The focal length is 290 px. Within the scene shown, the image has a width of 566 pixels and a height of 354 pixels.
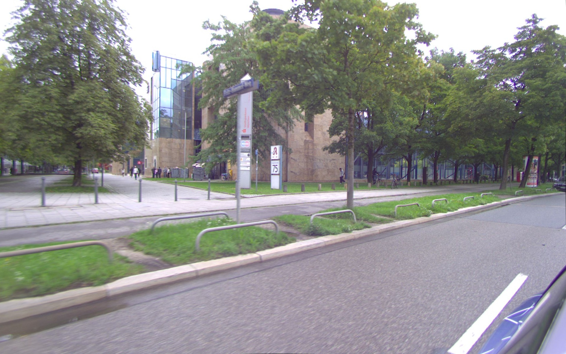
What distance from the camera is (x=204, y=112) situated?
4741cm

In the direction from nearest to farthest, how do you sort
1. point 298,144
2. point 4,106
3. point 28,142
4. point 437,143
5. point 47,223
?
1. point 47,223
2. point 4,106
3. point 28,142
4. point 437,143
5. point 298,144

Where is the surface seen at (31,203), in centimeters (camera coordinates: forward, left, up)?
(971, 821, -97)

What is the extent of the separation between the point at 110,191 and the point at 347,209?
50.7 feet

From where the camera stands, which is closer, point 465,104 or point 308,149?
point 465,104

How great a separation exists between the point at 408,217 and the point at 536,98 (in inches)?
743

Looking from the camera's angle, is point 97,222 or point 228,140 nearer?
point 97,222

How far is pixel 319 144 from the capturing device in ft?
121

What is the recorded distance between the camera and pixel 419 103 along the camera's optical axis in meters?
27.8

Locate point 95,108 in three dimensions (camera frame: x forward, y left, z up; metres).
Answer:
(15.72, 9.90, 3.36)

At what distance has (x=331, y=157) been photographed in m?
37.9

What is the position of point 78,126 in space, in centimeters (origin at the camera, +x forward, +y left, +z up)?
(1756, 1203, 271)

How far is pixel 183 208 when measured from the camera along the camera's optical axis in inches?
379

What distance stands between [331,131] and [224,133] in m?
9.60

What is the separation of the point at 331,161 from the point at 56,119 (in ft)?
95.7

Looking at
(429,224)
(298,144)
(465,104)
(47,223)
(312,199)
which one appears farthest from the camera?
(298,144)

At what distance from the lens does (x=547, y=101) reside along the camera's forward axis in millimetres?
20641

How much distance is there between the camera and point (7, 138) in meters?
13.9

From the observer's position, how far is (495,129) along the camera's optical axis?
2408 cm

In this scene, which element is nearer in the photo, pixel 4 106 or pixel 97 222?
pixel 97 222

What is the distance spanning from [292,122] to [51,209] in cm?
2187

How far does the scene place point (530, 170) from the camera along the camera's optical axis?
3074cm

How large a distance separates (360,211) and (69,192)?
51.4ft
